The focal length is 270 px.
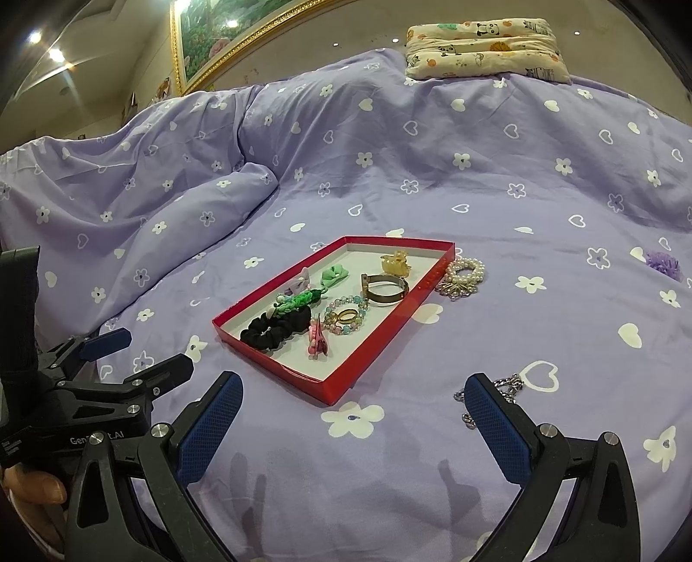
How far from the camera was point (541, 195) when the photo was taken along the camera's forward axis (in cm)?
42.5

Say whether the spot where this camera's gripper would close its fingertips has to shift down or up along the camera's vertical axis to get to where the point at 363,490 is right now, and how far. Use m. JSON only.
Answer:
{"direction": "down", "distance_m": 0.074}

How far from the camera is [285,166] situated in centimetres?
77.1

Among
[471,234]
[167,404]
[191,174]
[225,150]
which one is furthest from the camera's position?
[225,150]

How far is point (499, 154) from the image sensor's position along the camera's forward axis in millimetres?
469

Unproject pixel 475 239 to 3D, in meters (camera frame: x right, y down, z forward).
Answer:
(0.202, -0.093, 0.394)

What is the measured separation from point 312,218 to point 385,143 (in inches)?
10.32

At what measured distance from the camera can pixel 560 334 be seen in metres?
0.20

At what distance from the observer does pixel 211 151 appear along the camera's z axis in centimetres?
79.3

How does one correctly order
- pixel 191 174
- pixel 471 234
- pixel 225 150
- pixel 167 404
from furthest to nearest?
1. pixel 225 150
2. pixel 191 174
3. pixel 471 234
4. pixel 167 404

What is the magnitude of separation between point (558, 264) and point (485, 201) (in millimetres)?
238

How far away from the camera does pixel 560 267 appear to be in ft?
0.92

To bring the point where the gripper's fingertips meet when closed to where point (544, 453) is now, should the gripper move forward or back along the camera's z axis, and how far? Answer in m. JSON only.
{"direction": "back", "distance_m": 0.078}

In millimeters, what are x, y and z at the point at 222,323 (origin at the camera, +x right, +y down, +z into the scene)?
(-171, 35, 325)

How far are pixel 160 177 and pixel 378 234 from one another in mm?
727

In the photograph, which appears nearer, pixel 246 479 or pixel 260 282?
pixel 246 479

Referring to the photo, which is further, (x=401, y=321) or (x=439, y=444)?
(x=401, y=321)

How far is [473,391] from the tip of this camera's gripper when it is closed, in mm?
59

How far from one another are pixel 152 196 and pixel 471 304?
88.7 centimetres

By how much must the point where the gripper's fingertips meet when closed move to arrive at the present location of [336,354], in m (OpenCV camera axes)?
(-0.016, 0.019, 0.124)

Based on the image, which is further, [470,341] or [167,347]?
[167,347]

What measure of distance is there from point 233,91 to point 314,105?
0.53 metres

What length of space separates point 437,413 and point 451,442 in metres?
0.03

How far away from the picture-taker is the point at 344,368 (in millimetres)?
201

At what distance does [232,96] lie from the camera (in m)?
0.77

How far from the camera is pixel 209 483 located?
0.448 feet

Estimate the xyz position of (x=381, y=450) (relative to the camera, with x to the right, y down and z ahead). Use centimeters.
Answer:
(1.9, 9.5, 14.6)
